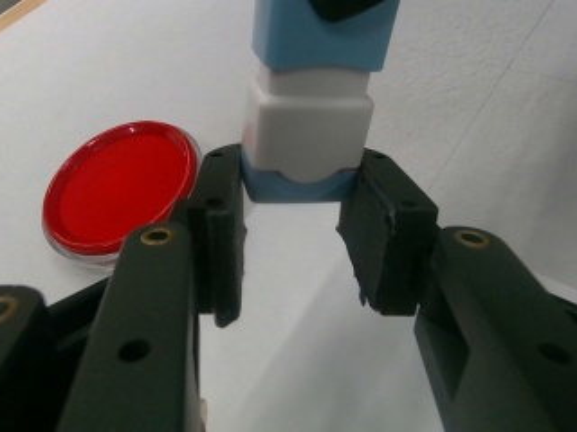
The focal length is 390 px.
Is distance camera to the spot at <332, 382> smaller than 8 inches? Yes.
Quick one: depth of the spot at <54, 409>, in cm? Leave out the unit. 5.8
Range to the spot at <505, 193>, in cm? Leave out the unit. 15.5
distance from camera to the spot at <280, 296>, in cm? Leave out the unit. 14.6
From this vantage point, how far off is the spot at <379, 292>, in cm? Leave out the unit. 8.7
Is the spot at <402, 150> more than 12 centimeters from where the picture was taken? Yes.
